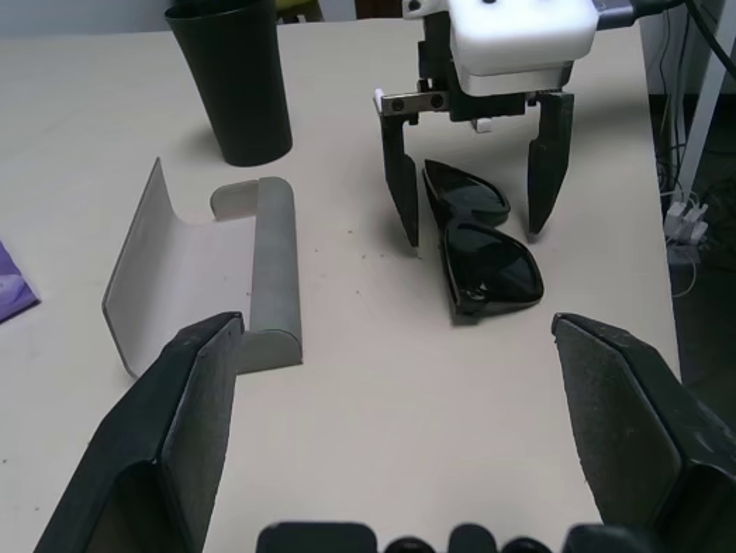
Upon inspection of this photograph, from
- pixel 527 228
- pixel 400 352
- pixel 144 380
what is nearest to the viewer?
pixel 144 380

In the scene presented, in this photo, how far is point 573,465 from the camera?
206 mm

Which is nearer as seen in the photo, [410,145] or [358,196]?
[358,196]

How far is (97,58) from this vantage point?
803mm

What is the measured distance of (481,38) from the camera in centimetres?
20.1

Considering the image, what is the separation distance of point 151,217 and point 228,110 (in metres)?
0.128

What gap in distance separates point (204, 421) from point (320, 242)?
0.847 ft

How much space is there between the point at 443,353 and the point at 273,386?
8.2 centimetres

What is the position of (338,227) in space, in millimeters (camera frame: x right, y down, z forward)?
(-20, -32, 361)

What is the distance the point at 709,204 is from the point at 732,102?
74.9cm

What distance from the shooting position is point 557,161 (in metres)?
0.296

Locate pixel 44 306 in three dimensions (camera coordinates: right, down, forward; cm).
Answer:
(-19.9, 1.8, 33.4)

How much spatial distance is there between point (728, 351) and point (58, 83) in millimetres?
1376

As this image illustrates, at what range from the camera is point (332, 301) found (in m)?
0.302

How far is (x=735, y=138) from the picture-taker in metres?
1.909

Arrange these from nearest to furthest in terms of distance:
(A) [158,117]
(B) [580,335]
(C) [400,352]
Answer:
(B) [580,335] < (C) [400,352] < (A) [158,117]

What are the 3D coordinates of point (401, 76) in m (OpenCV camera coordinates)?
(0.034, -0.203, 0.570)

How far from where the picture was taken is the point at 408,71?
58.2cm

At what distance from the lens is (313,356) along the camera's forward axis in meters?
0.270

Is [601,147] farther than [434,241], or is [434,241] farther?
[601,147]

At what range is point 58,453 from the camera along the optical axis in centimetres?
24.2

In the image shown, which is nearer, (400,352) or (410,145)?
(400,352)

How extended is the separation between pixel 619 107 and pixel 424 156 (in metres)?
0.163
